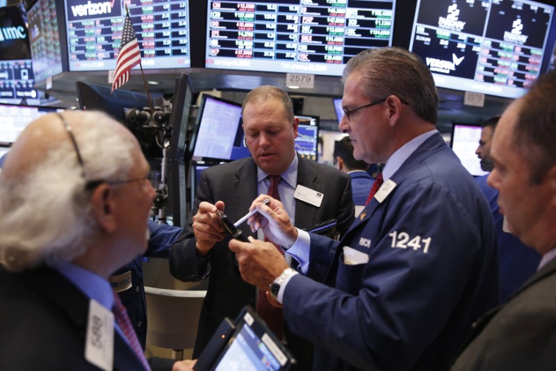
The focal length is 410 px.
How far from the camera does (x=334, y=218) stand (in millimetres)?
2045

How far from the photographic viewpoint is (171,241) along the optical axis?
216 centimetres

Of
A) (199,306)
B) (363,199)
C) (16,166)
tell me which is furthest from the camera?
(363,199)

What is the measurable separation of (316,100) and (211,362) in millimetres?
4048

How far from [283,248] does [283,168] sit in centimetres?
41

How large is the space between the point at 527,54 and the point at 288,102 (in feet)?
11.2

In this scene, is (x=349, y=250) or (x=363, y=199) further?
(x=363, y=199)

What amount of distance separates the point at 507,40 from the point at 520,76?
16.6 inches

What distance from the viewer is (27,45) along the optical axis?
6.05 meters

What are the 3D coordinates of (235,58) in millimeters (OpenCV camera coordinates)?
(-380, -1128, 3637)

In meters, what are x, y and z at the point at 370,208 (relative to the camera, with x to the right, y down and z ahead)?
(0.30, 0.08, 1.35)

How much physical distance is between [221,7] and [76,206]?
10.6 feet

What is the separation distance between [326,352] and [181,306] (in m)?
1.28

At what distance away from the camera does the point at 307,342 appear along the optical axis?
1.84 m

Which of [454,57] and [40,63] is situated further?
[40,63]

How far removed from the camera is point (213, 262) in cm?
195

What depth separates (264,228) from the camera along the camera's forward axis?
5.99ft

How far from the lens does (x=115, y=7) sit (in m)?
4.15

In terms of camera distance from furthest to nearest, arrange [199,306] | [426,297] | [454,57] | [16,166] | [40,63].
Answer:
[40,63] > [454,57] > [199,306] > [426,297] > [16,166]

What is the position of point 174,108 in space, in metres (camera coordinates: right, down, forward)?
(-0.59, -0.44, 2.32)

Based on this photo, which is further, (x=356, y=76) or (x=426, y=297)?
(x=356, y=76)

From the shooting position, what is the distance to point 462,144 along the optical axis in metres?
4.50

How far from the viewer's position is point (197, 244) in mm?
1800
